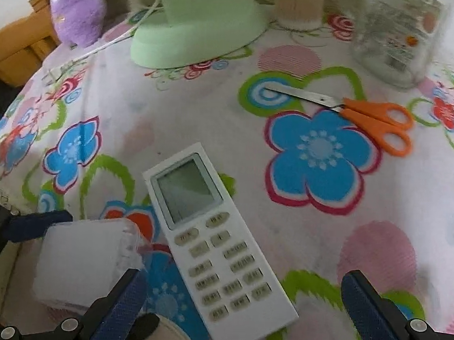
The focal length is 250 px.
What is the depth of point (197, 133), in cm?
18.1
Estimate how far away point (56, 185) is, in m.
0.183
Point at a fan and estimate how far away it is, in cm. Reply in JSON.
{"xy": [180, 7], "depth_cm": 20.8}
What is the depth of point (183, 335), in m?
0.123
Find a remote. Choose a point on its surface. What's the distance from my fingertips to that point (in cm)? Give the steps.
Where the fingertips would meet: at (245, 271), depth: about 12.9 cm
Remote: at (221, 249), depth: about 12.6 cm
Ahead = object depth - fingertip depth = 12.6 - 12.9 = -0.3 cm
Right of the fingertips: about -1.2 cm
Down from the fingertips: about -1.2 cm
Straight-line distance = sqrt(ahead^2 + right^2 + down^2) = sqrt((-0.3)^2 + (-1.2)^2 + (-1.2)^2) = 1.7 cm
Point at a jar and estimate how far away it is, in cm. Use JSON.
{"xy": [403, 18], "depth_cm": 11.5}
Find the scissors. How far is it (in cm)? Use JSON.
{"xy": [358, 112], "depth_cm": 17.0}
